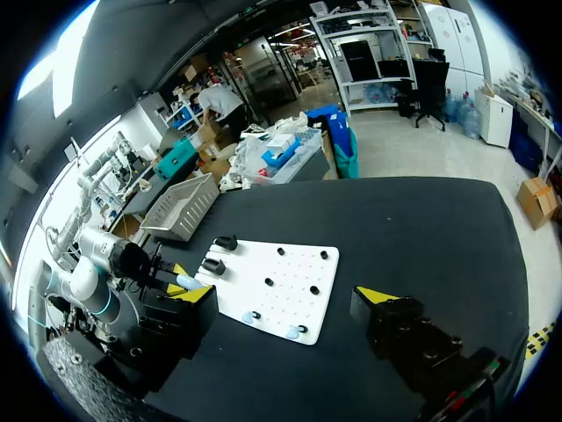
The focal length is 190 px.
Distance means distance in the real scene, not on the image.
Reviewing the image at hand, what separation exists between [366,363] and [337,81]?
3.18m

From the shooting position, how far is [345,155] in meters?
1.22

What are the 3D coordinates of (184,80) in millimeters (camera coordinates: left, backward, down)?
(2326, -2908, -3267)

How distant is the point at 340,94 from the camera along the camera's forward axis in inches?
98.40

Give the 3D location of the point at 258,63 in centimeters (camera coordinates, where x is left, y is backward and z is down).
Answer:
(71.3, -365.9, -427.4)

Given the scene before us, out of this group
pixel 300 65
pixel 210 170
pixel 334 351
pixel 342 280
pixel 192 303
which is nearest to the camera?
pixel 192 303

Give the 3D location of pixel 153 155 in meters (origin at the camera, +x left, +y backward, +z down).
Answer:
(3.133, -3.397, -1.564)

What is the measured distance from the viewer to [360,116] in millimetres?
2405

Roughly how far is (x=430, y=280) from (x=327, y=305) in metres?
0.16

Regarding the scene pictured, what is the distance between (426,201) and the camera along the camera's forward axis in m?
0.28

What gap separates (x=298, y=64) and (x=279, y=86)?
1359 millimetres

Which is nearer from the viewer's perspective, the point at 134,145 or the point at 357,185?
the point at 357,185

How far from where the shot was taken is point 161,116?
11.775 ft

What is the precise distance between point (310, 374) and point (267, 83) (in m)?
5.59

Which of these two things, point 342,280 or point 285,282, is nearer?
point 342,280

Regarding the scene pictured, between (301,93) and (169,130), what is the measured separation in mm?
3829

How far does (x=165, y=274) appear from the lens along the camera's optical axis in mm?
447

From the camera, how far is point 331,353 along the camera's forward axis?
194mm

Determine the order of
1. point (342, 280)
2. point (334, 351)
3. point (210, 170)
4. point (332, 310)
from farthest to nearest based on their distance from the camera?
point (210, 170), point (342, 280), point (332, 310), point (334, 351)

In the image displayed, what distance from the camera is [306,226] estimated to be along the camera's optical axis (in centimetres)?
36.2

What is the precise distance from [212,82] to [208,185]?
3.34 metres

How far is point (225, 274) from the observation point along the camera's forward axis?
1.148 feet

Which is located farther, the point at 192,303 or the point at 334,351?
the point at 334,351
